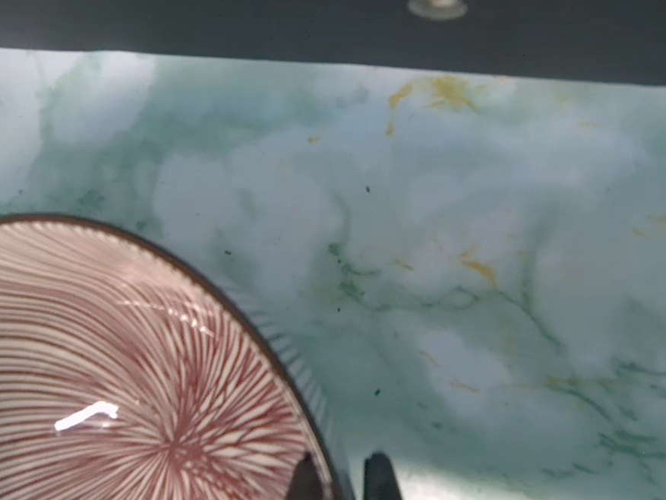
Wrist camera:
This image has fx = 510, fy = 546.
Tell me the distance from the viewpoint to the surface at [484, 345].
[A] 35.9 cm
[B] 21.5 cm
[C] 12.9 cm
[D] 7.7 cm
[C]
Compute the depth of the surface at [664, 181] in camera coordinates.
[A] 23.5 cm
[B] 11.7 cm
[B]
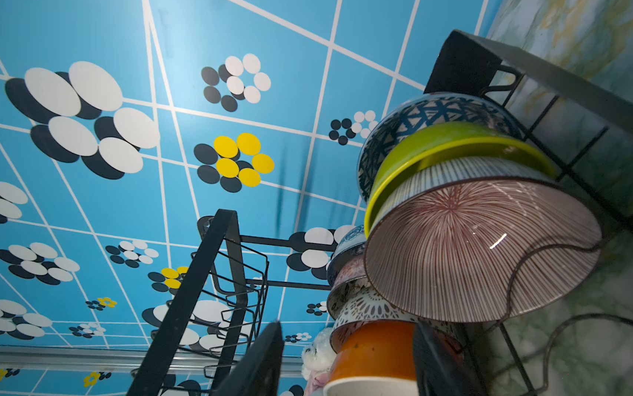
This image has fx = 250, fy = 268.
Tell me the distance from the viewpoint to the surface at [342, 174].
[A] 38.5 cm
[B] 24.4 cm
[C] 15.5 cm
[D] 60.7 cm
[A]
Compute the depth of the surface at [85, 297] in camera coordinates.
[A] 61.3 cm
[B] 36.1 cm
[A]
